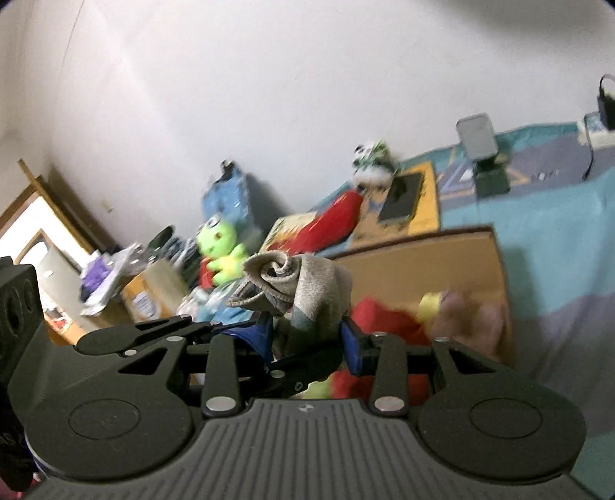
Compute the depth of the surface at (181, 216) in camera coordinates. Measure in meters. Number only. 1.150
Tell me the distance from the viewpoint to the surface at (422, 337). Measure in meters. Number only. 0.258
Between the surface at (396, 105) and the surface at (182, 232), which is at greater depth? surface at (182, 232)
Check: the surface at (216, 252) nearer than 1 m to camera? Yes
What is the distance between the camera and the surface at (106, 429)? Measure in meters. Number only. 0.038
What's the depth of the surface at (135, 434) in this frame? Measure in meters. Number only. 0.040
